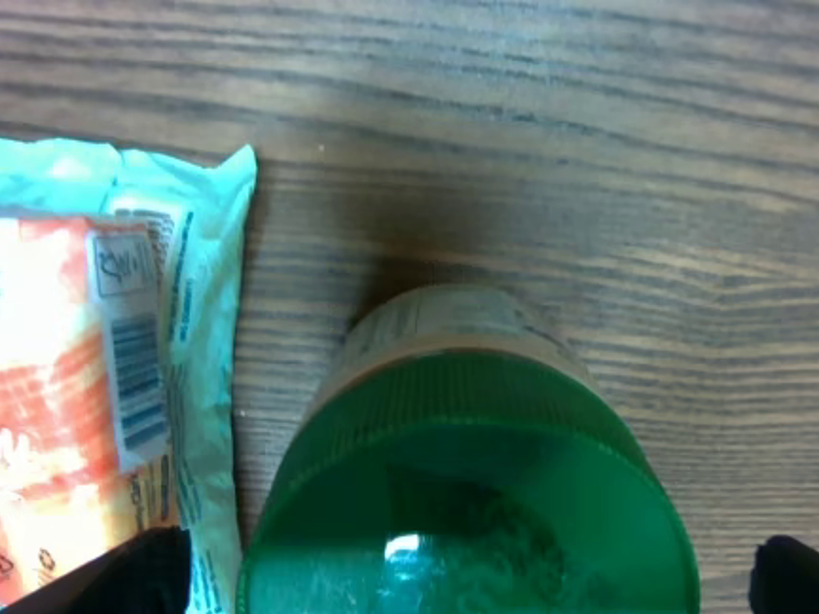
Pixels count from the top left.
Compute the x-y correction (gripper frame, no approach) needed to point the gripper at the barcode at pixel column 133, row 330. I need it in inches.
2.5 inches left, 1.0 inches up
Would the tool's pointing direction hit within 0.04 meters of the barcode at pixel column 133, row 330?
no
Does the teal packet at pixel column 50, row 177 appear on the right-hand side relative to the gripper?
no
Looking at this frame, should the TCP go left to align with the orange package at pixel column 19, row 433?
yes
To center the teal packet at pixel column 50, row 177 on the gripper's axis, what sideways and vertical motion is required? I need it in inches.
3.7 inches left, 1.9 inches up
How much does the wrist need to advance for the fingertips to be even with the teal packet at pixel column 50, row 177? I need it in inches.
2.6 inches
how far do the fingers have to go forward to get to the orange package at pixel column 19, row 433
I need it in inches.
0.8 inches
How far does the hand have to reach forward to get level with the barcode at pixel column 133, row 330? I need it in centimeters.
3.4 centimeters
